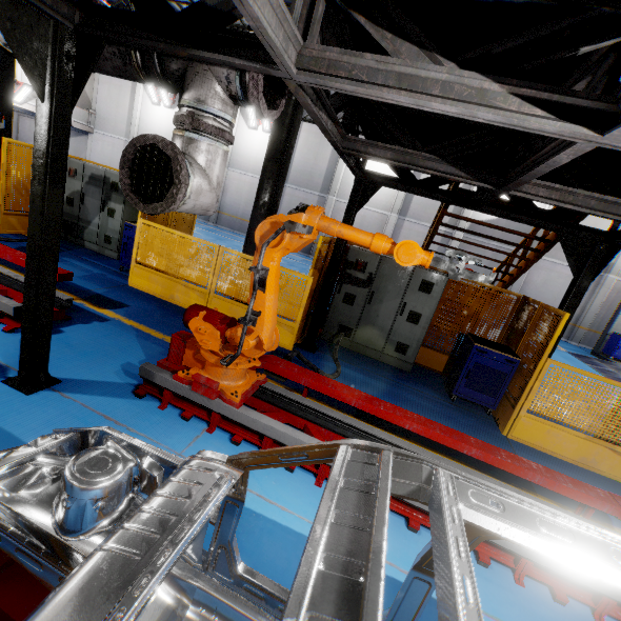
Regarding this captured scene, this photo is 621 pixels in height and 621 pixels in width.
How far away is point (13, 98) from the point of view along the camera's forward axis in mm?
8900

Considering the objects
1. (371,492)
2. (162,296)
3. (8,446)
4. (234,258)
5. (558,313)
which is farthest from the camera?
(162,296)

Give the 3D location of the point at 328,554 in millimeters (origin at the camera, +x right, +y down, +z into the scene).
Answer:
(43, 589, 816)

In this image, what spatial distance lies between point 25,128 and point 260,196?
33.2m

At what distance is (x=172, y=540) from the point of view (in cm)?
114

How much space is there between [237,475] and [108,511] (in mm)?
726

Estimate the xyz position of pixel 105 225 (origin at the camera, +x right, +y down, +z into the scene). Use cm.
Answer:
(-544, -225, 878)

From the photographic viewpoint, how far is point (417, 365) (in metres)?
7.96

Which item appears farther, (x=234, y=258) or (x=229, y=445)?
(x=234, y=258)

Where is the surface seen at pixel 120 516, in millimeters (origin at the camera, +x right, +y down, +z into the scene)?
(-968, 1046, 1684)

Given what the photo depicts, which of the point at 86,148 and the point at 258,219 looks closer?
the point at 258,219

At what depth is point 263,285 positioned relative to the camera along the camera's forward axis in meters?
3.27

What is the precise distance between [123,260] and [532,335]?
29.1 ft

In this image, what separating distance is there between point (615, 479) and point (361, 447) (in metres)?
6.66

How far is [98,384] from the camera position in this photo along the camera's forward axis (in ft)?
12.8

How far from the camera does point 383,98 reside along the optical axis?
2293mm

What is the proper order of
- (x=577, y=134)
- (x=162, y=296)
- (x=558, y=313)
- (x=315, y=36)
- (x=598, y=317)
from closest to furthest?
(x=577, y=134) < (x=315, y=36) < (x=558, y=313) < (x=162, y=296) < (x=598, y=317)

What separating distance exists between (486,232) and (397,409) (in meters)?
19.0

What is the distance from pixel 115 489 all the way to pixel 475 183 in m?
4.37

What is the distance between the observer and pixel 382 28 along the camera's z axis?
2175 millimetres

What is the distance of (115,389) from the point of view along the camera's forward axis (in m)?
3.89

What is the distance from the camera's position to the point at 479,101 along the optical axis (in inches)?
83.0

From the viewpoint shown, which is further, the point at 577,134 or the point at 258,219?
the point at 258,219
